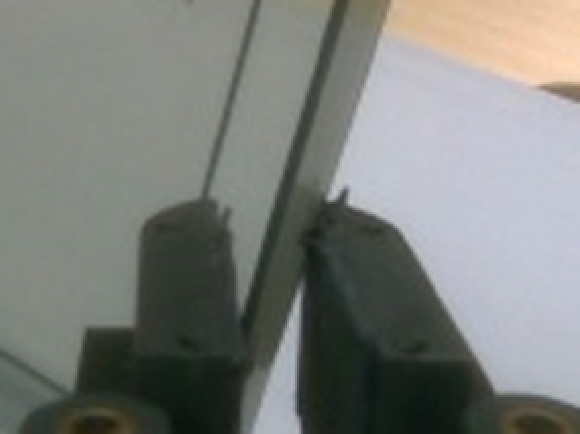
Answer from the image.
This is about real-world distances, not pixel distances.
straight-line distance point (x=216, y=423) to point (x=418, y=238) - 13.7 cm
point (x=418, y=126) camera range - 23.4 cm
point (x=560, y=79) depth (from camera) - 28.5 cm
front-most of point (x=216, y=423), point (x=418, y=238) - point (x=216, y=423)
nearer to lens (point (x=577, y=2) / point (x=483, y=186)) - point (x=483, y=186)
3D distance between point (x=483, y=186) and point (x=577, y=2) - 12.4 cm
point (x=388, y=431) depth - 7.6 cm
